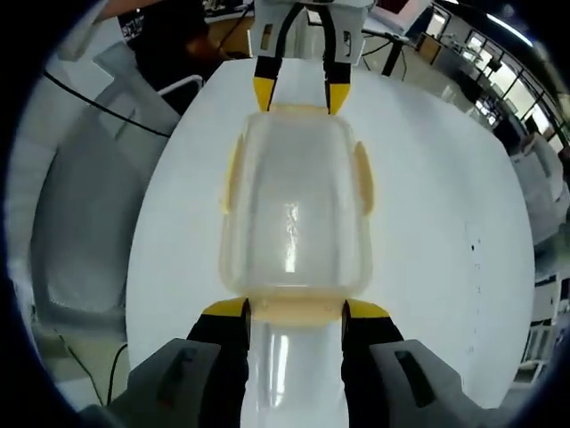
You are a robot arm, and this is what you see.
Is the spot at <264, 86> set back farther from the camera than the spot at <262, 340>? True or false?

false

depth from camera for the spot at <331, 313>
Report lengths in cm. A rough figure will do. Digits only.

11

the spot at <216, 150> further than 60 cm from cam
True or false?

false

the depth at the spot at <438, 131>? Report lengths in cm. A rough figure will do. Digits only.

33

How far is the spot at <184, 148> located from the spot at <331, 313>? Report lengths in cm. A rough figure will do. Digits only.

32

